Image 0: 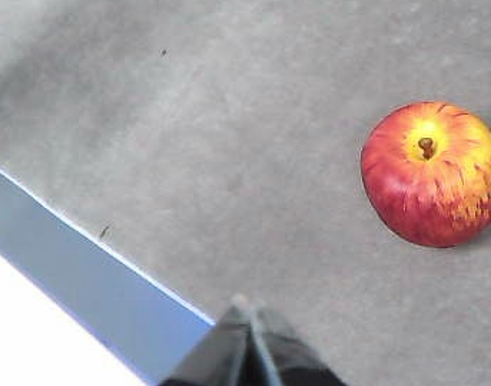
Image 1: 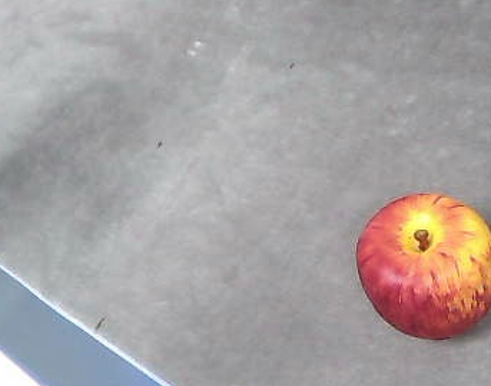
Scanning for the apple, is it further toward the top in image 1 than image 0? no
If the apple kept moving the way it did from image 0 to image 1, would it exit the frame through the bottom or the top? the bottom
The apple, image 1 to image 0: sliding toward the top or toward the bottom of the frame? toward the top
